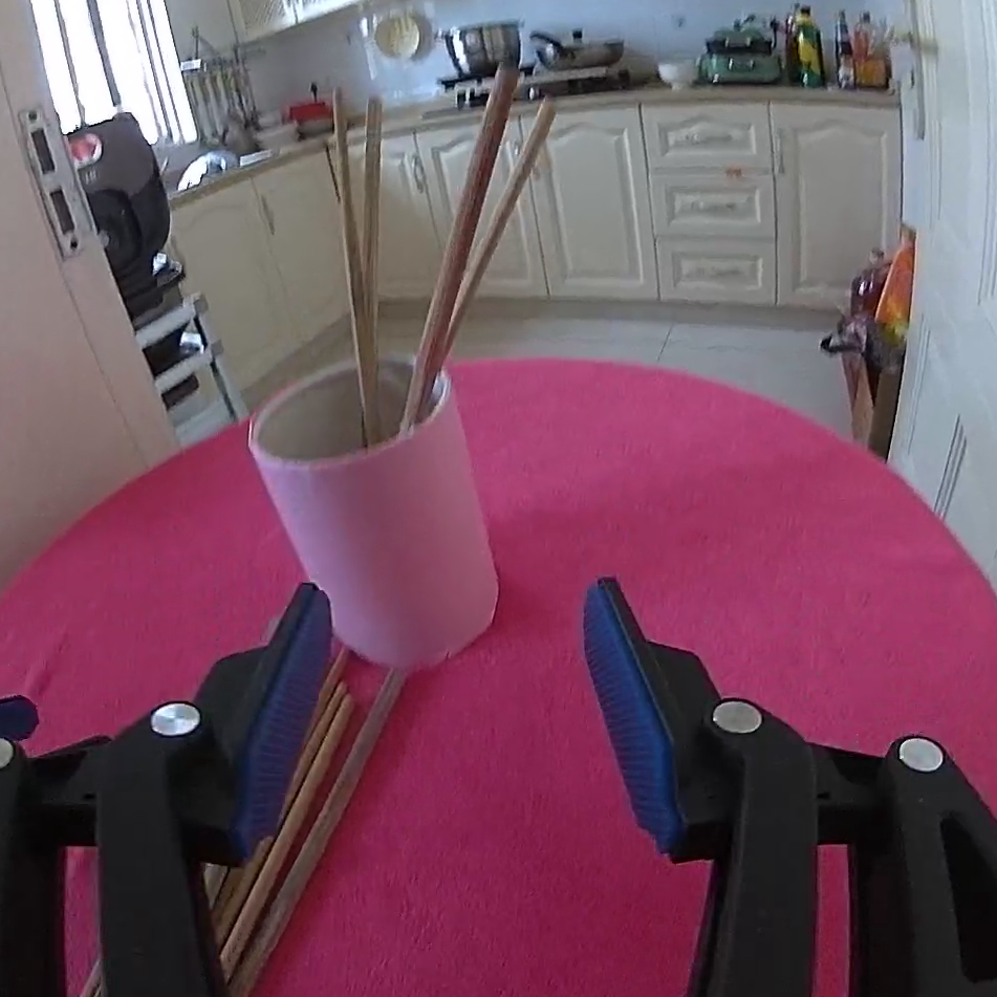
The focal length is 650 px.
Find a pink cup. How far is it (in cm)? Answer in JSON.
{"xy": [386, 525], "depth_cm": 22.5}
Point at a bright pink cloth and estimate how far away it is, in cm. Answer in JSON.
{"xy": [479, 970], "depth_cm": 14.6}
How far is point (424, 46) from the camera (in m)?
2.400
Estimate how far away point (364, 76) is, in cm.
259.9
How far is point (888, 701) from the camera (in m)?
0.188
